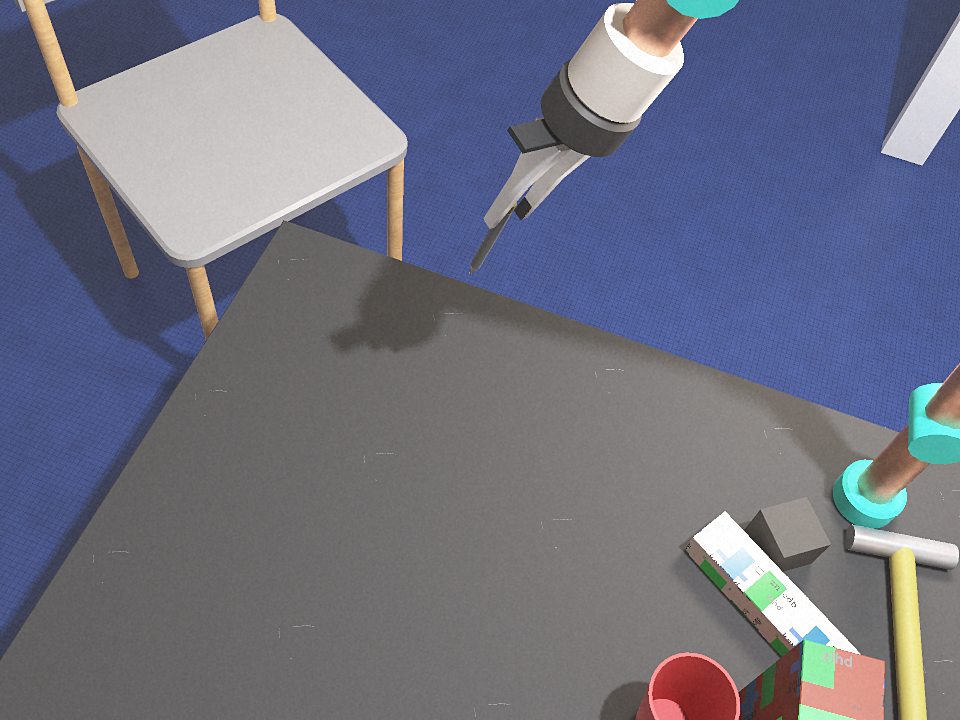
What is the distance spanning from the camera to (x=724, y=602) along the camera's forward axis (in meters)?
0.993

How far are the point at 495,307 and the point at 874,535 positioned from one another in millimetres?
492

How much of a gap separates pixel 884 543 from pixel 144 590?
2.488ft

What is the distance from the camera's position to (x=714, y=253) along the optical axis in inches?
83.46

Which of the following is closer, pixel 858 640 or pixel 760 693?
pixel 760 693

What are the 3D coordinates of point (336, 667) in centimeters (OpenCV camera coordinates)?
(-13.7, 29.5, 92.7)

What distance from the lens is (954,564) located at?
3.328ft

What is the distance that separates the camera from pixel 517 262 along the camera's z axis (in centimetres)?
206.2

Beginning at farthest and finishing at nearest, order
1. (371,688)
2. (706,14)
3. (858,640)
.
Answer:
(858,640) → (371,688) → (706,14)

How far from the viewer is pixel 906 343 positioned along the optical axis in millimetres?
2029

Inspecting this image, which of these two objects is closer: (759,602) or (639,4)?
(639,4)

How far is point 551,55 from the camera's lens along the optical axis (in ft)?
7.961

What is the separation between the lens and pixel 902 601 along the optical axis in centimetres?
98.4

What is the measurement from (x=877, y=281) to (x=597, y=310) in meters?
0.637

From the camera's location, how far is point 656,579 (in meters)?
1.000

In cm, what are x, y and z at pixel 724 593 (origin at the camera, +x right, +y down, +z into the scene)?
(25.2, 24.1, 99.6)

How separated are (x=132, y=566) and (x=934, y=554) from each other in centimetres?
82.4
